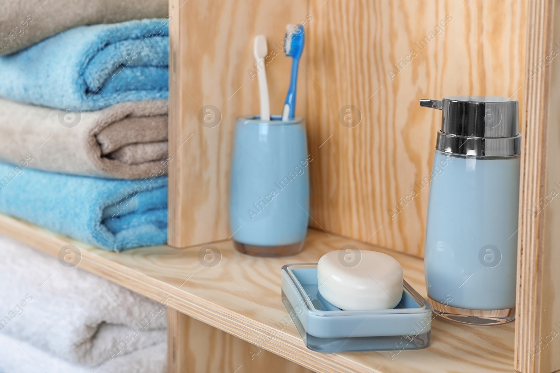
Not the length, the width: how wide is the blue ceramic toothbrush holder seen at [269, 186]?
2.8 inches
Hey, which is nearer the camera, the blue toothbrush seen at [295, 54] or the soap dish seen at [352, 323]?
the soap dish
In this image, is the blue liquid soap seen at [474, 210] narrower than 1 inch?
no
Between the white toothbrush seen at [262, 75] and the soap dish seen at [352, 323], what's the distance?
12.3 inches
